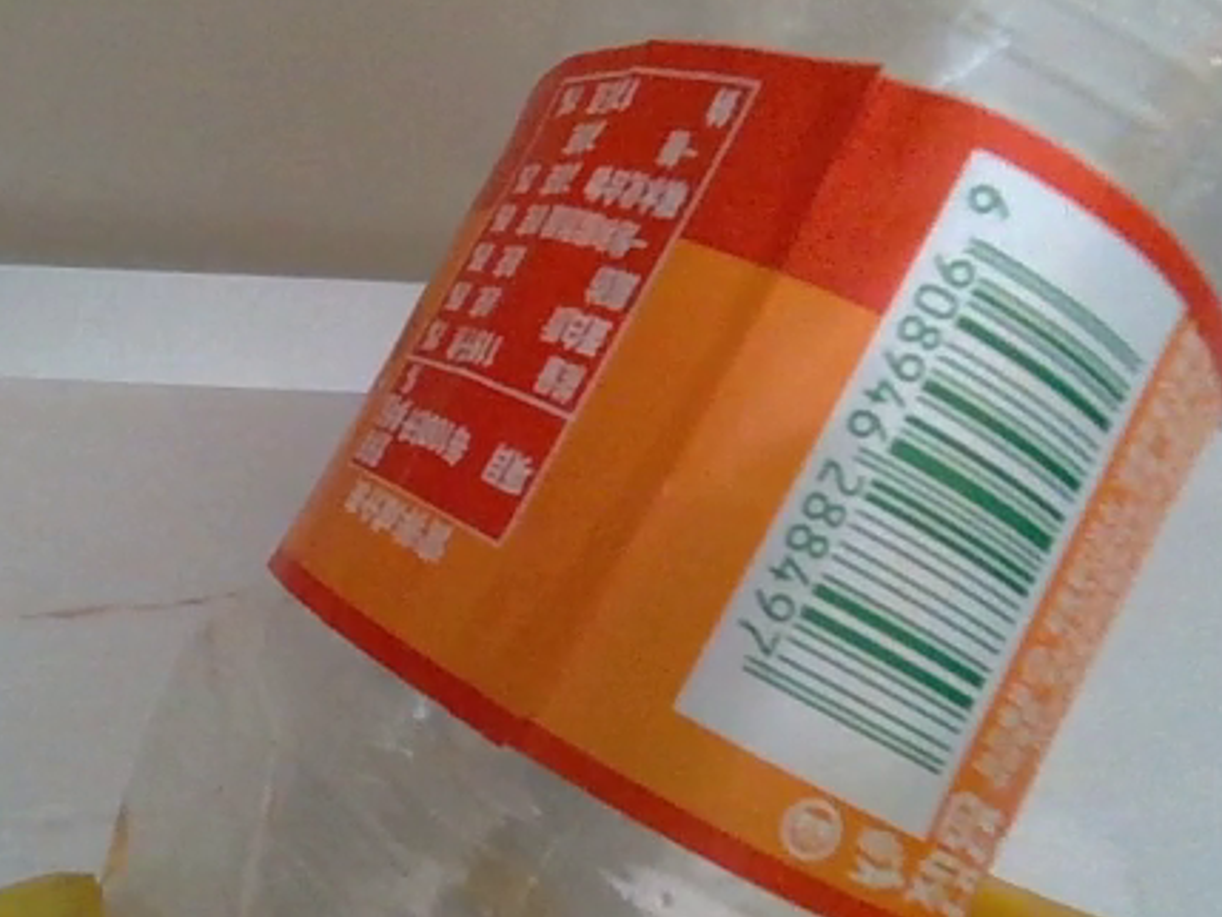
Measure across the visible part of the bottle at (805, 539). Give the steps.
True size ≈ 5.1 cm
Edge pixels: (408, 333), (1076, 680)
Size in the image = √((1076 - 408)² + (680 - 333)²) = 753 px
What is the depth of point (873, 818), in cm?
6.6
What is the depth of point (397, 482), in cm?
7.6
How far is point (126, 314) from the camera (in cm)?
13.6
